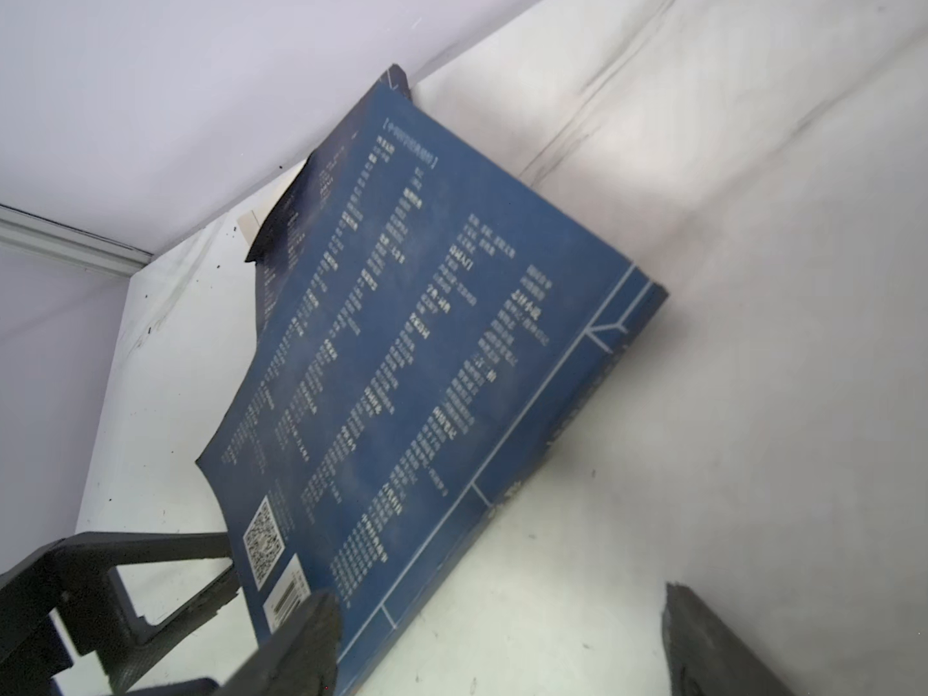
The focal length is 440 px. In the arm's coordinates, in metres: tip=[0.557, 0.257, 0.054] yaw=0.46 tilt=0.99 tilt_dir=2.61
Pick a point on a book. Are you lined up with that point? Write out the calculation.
Book: at (418, 361)
Spot straight below the gripper: (562, 592)
Offset right in the image: about -0.035 m
Offset up in the image: about 0.062 m
Image right, in the arm's axes = (cos(yaw), sin(yaw)) = (cos(0.46), sin(0.46)) = (0.896, 0.444)
Image up, in the arm's axes = (-sin(yaw), cos(yaw)) = (-0.444, 0.896)
Move = offset right * image right + offset up * image up = -0.035 * (0.896, 0.444) + 0.062 * (-0.444, 0.896) = (-0.059, 0.040) m
Target = tip + move = (0.557, 0.257) + (-0.059, 0.040) = (0.498, 0.297) m
Distance to move = sqrt((-0.059)^2 + 0.040^2) = 0.071 m
Lined up (within 0.02 m)? 0.071 >= 0.02, so no
